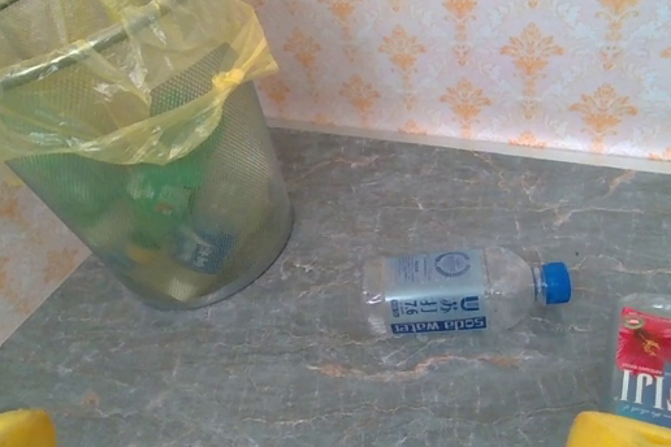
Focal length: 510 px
1. In photo terms, if a rope tied to the red-flower bottle at pixel <659, 378> is pulled rightwards, does the red-flower bottle at pixel <659, 378> move toward the centre or away from the centre? Answer in JSON.
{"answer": "away from the centre"}
2. To bring the red-flower bottle at pixel <659, 378> to the middle of the view, should the image content be dragged right or left? Answer in JSON.
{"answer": "left"}
3. Coming at the blue cap at pixel <555, 272> from the side opposite the gripper: is that from the left or right in the image? Answer in JSON.
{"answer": "right"}
